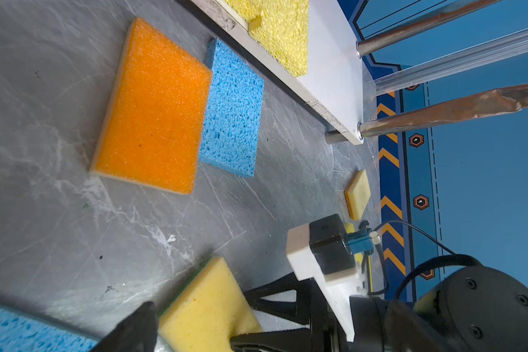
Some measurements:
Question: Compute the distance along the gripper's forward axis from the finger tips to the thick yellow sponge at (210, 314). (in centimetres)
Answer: 7.4 cm

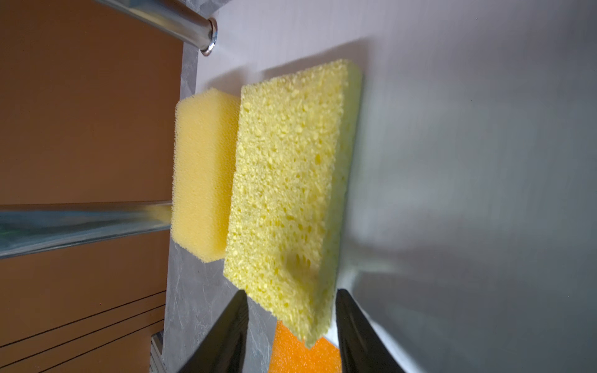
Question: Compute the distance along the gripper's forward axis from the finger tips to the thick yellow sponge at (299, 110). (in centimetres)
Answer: 4.6 cm

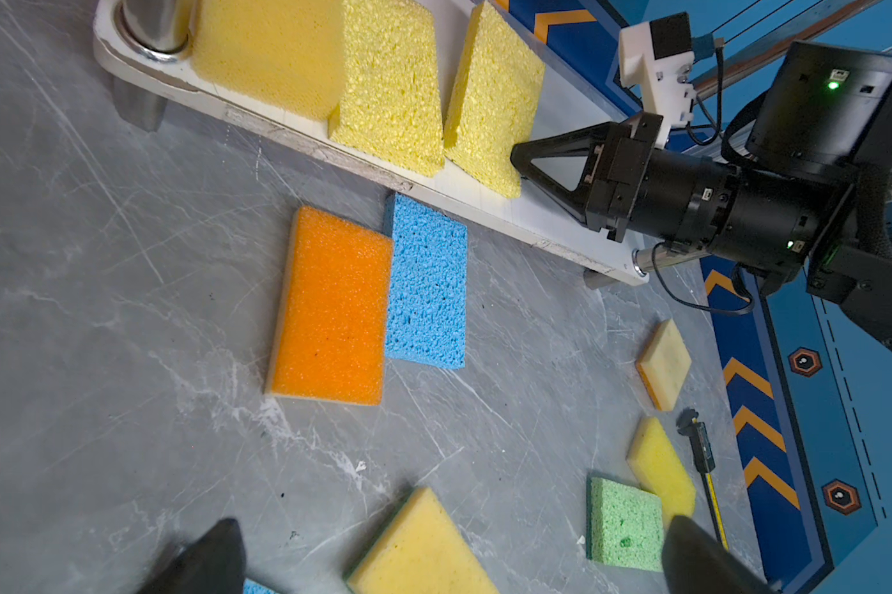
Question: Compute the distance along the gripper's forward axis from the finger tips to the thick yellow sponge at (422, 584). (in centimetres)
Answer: 10.6 cm

